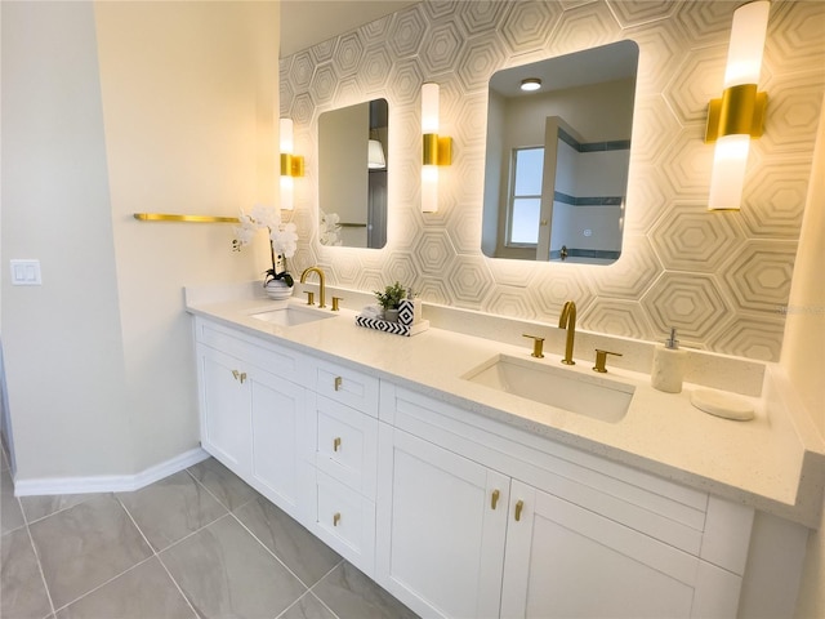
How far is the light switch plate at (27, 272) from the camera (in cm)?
173.7
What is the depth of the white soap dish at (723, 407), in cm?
105.5
